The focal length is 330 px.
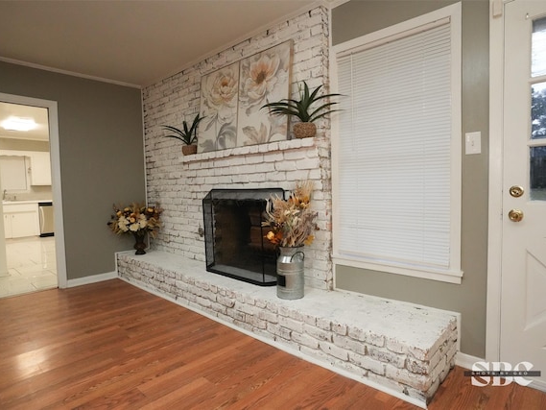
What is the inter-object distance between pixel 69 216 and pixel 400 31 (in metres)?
3.90

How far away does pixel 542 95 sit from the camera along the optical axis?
170 cm

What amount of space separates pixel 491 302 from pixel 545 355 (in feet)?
1.12

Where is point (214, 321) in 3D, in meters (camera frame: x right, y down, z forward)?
(-0.50, 0.98, 2.76)

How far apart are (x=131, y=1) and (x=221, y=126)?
1238 mm

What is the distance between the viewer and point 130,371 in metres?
2.02

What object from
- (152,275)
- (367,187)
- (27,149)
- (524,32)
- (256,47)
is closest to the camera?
(524,32)

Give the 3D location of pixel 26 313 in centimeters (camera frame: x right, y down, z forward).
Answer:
(-231, 102, 305)

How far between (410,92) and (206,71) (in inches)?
86.8

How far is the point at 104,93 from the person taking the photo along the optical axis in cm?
410

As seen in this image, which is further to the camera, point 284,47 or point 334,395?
point 284,47

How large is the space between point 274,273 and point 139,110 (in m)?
3.11

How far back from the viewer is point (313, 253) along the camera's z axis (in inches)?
103

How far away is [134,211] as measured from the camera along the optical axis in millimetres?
4155

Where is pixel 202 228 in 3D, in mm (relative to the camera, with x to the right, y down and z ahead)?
(-782, 257, 3634)

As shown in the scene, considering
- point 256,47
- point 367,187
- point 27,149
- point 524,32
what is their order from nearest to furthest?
point 524,32, point 367,187, point 256,47, point 27,149

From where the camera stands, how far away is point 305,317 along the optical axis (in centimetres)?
213

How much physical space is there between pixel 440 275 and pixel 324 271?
2.71 ft

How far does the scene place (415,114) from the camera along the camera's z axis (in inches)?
83.3

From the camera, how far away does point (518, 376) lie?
5.93ft

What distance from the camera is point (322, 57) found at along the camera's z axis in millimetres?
2470

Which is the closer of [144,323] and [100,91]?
[144,323]
